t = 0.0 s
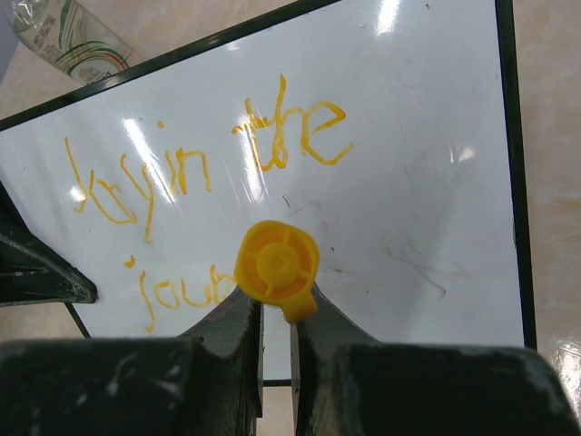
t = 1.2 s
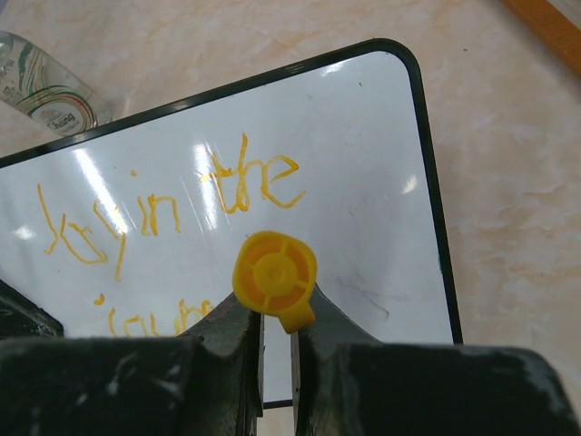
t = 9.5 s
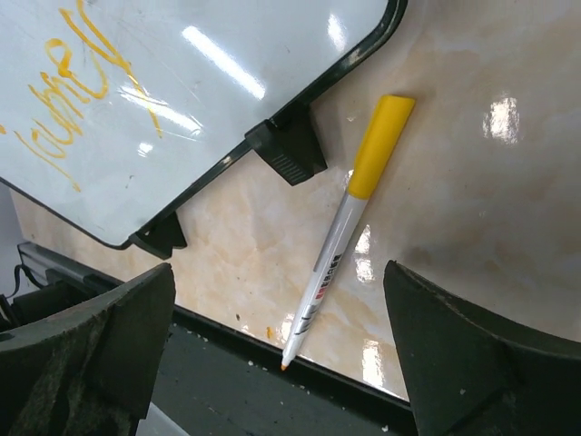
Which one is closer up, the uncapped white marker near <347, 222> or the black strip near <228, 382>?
Pretty sure it's the uncapped white marker.
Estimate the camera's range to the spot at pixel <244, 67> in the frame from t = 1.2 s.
39.3 centimeters from the camera.
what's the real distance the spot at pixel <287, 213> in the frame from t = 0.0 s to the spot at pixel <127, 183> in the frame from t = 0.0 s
~9.6 centimeters
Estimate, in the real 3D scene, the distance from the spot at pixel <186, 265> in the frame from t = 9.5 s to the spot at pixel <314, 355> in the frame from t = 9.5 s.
My estimate is 12.7 centimeters.
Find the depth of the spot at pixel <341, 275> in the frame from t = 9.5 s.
The depth is 17.9 centimeters.
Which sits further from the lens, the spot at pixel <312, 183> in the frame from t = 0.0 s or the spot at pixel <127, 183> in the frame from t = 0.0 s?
The spot at pixel <127, 183> in the frame from t = 0.0 s is the more distant one.
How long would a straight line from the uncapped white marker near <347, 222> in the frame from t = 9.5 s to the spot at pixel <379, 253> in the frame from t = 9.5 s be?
That's roughly 2.0 centimeters.
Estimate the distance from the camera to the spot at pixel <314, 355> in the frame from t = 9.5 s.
Looks like 20.6 centimeters.
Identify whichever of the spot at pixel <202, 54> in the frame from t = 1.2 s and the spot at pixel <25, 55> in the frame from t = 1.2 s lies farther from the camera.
The spot at pixel <202, 54> in the frame from t = 1.2 s, by depth.
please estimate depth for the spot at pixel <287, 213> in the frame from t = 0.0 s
It's roughly 18.8 centimeters from the lens.
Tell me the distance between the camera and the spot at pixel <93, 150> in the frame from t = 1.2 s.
That's 20.4 centimeters.
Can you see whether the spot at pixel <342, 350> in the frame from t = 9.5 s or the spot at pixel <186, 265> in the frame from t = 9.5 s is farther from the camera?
The farther one is the spot at pixel <186, 265> in the frame from t = 9.5 s.
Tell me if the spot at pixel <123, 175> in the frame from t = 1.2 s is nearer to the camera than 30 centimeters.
yes
